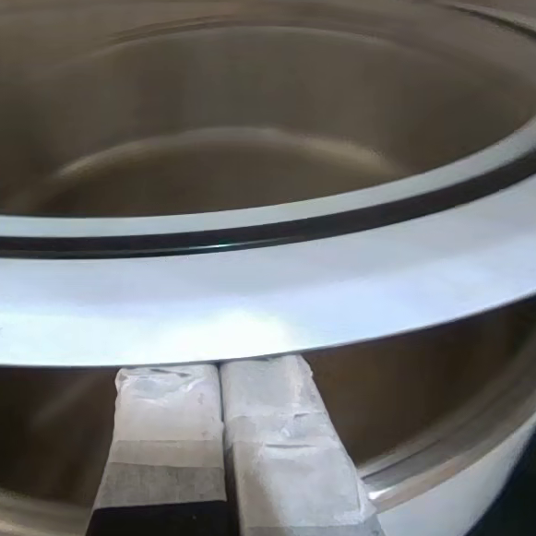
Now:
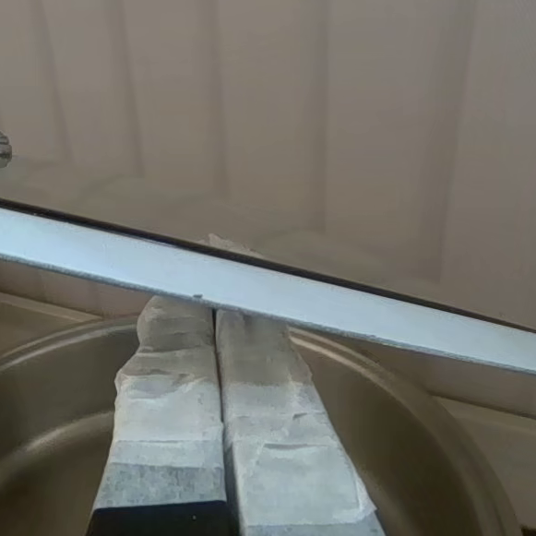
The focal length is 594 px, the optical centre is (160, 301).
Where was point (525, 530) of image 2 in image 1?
out of view
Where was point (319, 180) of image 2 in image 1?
out of view
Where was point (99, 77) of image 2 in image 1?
out of view
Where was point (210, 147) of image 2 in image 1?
out of view
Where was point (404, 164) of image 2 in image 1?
out of view
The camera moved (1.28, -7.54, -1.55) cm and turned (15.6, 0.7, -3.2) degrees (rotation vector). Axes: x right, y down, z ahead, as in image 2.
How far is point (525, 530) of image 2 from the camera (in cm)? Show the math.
In image 1: out of view, so can't triangulate
Depth by eye ≈ 34.9 cm
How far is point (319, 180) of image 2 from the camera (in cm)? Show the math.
In image 1: out of view, so can't triangulate
Depth by eye ≈ 40.5 cm
